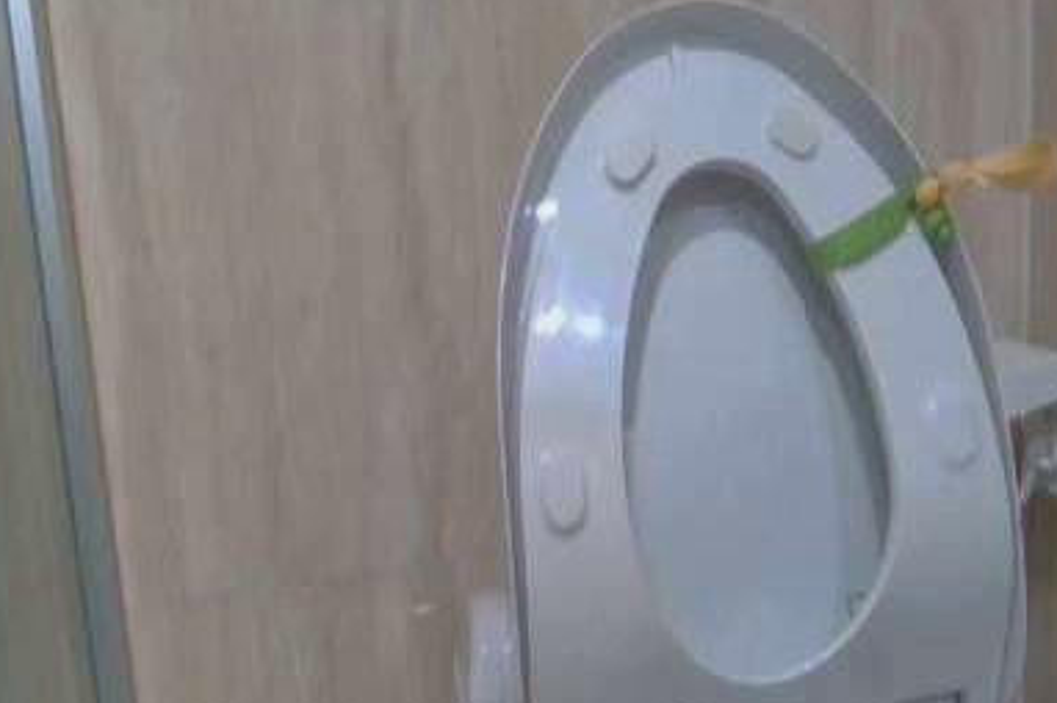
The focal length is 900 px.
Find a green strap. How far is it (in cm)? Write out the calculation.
Pixel: (870, 231)
Edge pixels: (817, 241), (950, 215)
Apparent span = sqrt((950 - 817)^2 + (241 - 215)^2) = 136 px
Real span: about 9.8 cm
Depth = focal length * real span / apparent span = 900 * 9.8 / 136 = 64.9 cm
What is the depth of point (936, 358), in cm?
66.6
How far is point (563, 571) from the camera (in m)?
0.65
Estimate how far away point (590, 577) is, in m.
0.65
